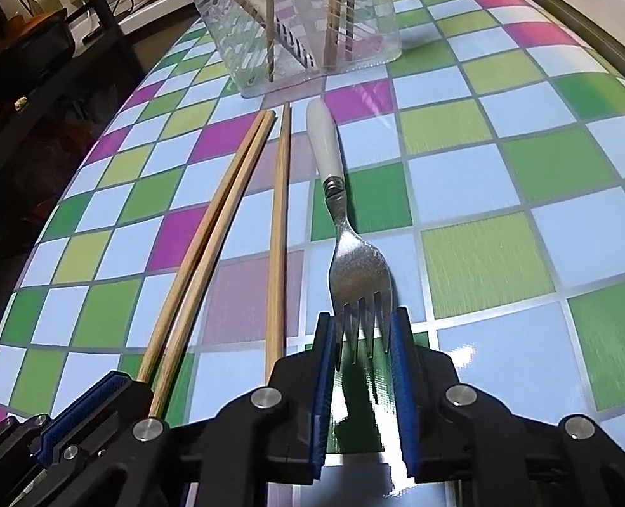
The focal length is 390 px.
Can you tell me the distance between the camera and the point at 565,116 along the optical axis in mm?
172

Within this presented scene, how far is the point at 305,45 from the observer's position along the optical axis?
27.4 centimetres

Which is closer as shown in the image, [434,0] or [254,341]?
[254,341]

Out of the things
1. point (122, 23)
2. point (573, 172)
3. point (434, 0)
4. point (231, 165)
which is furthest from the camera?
point (122, 23)

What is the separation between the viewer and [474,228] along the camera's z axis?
15.6 centimetres

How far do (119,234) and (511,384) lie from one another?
24.7cm

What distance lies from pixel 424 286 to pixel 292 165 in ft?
0.376

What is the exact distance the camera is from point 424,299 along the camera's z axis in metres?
0.147

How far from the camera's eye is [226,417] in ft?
0.253

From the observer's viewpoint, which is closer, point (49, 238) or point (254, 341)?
point (254, 341)

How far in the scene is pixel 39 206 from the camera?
0.679 metres

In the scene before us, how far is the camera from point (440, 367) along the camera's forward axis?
3.61 inches

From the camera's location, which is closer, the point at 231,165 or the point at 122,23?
the point at 231,165

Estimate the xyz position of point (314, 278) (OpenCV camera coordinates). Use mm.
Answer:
(1, 11, 171)

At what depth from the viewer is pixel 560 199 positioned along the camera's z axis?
0.147 metres

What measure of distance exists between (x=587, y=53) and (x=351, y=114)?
0.593 ft

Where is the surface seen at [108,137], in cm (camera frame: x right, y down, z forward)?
(-22.2, -11.9, 36.4)

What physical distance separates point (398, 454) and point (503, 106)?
193mm

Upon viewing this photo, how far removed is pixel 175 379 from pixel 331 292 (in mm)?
82

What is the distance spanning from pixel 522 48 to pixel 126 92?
3.395 ft

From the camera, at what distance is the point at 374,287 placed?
0.150m

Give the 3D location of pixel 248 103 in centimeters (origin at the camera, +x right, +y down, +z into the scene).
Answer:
(-5.5, -12.3, 30.3)

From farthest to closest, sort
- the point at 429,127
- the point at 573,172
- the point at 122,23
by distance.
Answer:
the point at 122,23 > the point at 429,127 > the point at 573,172
